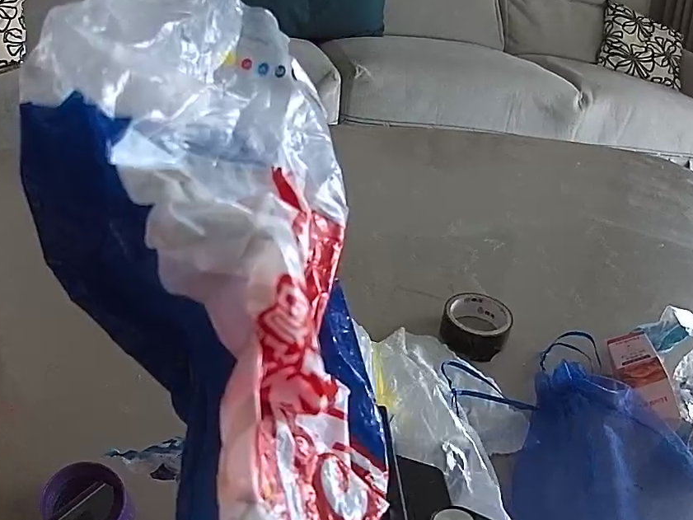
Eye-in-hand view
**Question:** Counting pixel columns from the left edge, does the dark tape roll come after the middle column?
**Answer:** Yes.

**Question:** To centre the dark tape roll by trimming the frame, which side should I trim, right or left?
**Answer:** Left.

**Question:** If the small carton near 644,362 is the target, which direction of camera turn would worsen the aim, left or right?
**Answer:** Left.

